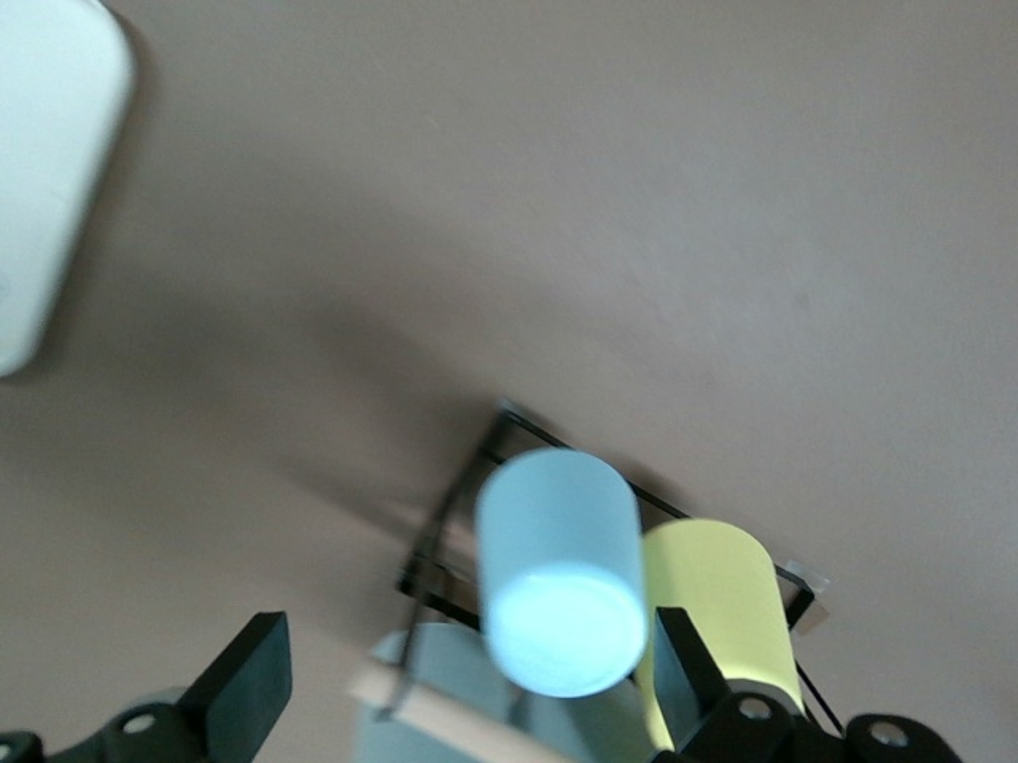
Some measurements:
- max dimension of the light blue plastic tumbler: 10.1 centimeters
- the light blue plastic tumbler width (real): 6.1 centimeters
